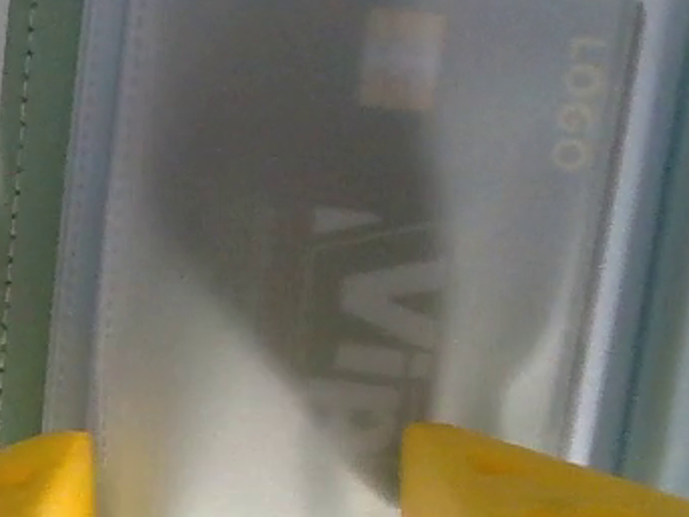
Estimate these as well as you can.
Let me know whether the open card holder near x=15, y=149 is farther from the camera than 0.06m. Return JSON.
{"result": true}
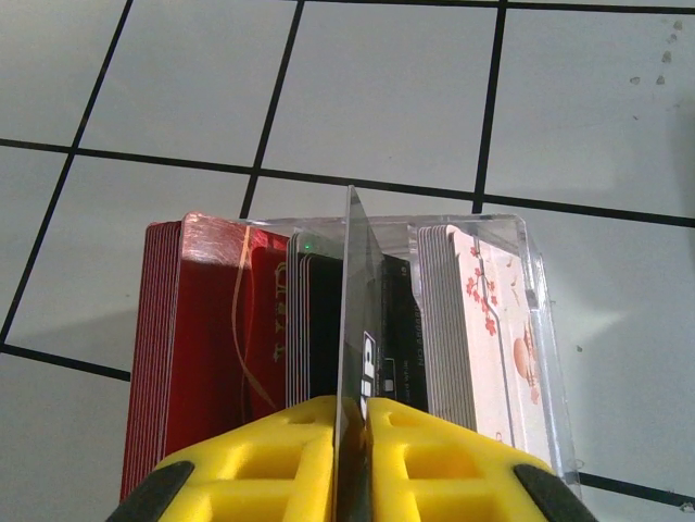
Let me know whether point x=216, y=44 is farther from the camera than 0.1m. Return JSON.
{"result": true}
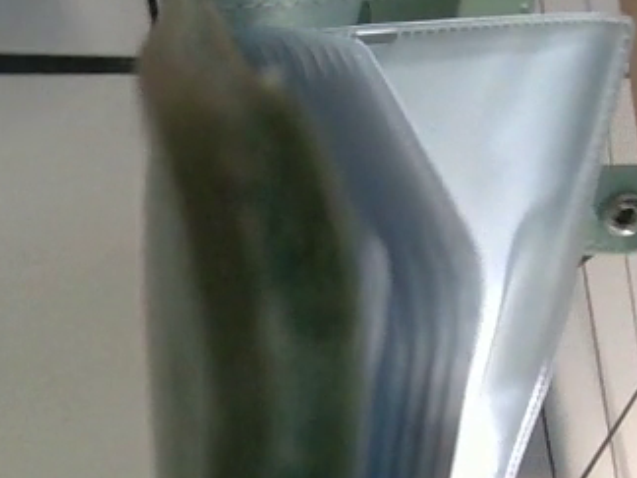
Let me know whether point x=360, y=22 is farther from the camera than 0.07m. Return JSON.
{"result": true}
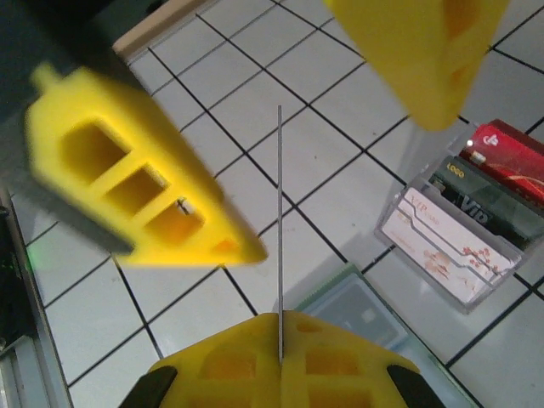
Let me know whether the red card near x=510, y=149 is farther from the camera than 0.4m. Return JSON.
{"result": false}
